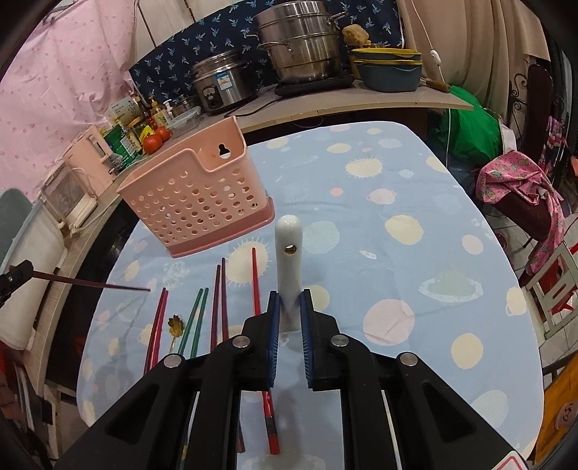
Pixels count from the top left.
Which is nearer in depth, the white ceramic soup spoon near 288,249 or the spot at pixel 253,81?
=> The closer one is the white ceramic soup spoon near 288,249.
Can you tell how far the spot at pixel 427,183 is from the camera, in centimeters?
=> Estimated at 27.8 cm.
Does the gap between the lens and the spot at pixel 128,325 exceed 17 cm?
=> Yes
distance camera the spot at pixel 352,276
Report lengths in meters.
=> Somewhere near 0.224 m.
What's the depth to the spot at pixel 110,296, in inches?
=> It's 12.8 in away.
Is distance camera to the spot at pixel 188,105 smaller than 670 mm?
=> No
